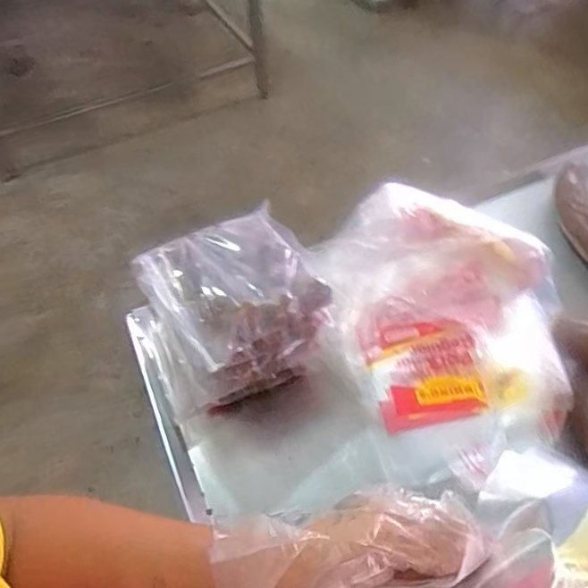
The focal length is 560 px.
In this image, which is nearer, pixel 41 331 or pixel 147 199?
pixel 41 331

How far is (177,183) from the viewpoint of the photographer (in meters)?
2.153

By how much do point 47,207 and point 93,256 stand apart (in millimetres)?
371

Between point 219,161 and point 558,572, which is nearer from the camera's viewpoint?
point 558,572

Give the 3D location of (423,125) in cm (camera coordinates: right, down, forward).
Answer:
(52.8, -68.8, 227.4)

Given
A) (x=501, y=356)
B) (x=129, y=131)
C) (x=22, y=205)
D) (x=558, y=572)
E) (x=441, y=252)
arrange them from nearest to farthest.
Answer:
(x=558, y=572) → (x=501, y=356) → (x=441, y=252) → (x=22, y=205) → (x=129, y=131)

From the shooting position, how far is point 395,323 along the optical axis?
0.588m

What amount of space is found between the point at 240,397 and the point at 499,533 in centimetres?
30.0

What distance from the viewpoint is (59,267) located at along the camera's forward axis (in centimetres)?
186.6

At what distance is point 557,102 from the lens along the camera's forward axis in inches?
86.78

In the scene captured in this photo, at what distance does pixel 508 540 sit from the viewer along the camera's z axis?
0.286 m

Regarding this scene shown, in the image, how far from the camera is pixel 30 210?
6.788 ft

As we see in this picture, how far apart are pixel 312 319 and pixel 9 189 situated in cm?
193.0

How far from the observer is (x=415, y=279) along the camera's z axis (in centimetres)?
59.1

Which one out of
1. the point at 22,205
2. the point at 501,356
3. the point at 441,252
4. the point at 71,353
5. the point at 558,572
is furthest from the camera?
the point at 22,205

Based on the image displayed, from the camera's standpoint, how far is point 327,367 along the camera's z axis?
56.0 cm

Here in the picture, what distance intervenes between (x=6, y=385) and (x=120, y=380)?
322 millimetres

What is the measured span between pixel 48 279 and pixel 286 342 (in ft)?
5.149

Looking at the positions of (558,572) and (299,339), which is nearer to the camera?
(558,572)

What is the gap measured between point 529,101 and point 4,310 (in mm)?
2098

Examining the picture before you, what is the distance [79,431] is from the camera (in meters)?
1.476

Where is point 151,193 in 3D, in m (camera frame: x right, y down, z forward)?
(-0.534, -0.377, 2.096)

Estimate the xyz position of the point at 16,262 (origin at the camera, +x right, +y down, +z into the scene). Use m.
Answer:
(-0.922, -0.105, 1.861)
